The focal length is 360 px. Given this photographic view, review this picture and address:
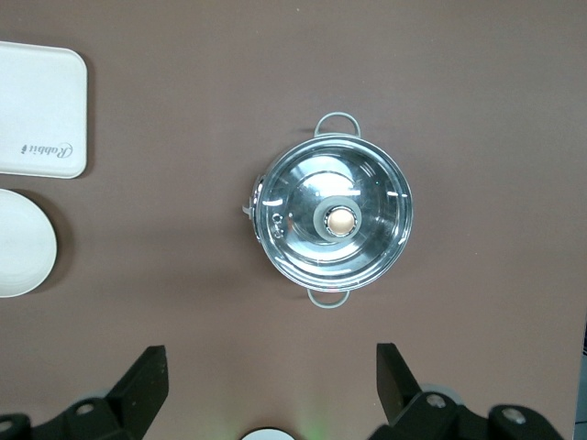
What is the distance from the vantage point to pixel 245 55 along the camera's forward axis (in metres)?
0.624

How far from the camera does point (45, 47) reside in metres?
0.600

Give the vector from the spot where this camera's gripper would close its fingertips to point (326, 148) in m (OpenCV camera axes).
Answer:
(0.059, -0.171, 0.381)

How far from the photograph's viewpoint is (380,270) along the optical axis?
55.9 cm

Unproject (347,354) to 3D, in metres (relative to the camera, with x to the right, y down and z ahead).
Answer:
(0.104, 0.268, 0.714)

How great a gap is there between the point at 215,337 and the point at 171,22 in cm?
58.2

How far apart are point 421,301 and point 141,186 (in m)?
0.580

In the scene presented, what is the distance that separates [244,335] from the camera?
69.7 cm

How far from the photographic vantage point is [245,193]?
2.159 ft

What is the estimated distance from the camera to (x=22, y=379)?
68.4cm

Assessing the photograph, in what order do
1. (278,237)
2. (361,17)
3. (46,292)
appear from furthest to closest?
(46,292), (361,17), (278,237)

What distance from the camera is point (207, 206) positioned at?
658mm

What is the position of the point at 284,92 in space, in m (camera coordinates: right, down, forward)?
(-0.020, -0.232, 0.636)

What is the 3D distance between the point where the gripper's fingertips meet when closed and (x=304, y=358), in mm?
588

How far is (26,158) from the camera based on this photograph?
2.048ft

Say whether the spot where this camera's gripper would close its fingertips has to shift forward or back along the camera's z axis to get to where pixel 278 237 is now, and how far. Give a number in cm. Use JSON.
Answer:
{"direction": "forward", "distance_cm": 41.0}

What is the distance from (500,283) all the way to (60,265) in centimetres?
85.6

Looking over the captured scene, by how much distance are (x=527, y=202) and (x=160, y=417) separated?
33.37 inches

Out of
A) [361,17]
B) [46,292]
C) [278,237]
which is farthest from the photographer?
[46,292]

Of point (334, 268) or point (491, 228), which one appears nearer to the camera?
point (334, 268)

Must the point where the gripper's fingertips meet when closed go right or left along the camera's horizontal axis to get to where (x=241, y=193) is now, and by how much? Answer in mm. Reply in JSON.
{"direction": "left", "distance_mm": 89}

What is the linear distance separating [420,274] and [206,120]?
0.500m

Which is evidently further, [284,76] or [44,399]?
[44,399]

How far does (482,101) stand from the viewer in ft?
2.154

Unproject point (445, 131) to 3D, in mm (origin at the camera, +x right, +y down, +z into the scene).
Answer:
(280, -168, 661)

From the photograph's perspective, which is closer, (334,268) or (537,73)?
(334,268)

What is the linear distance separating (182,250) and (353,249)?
0.316 m
